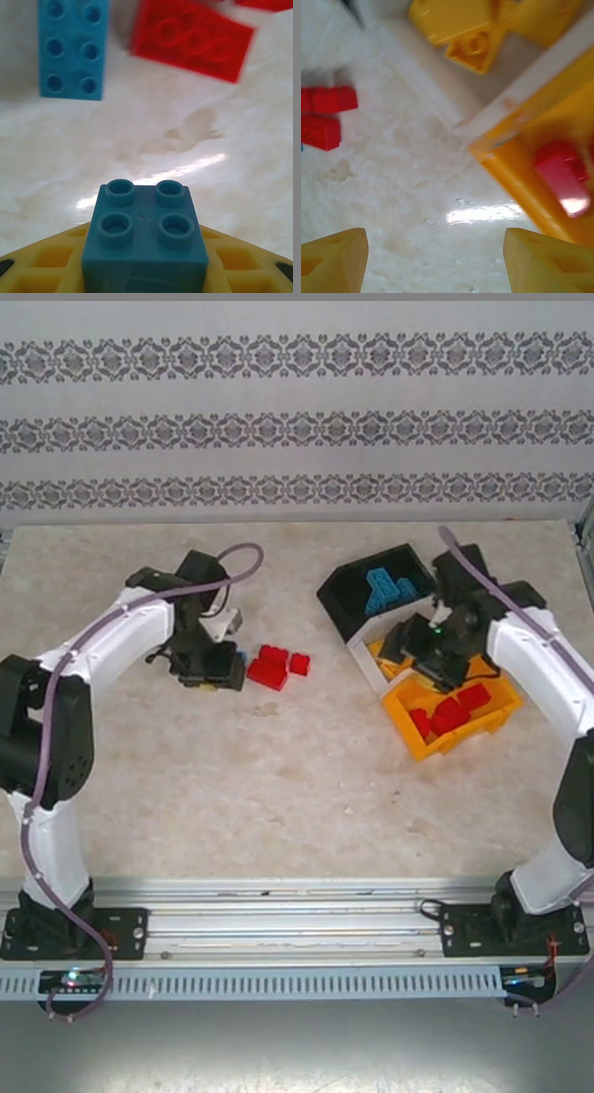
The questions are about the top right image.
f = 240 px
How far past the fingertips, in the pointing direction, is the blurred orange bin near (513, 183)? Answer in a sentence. The along-axis distance from the fingertips to the blurred orange bin near (513, 183) works out to 7.1 cm.
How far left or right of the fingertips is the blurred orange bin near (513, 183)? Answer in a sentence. The left/right displacement of the blurred orange bin near (513, 183) relative to the tool tip is 5.5 cm right.
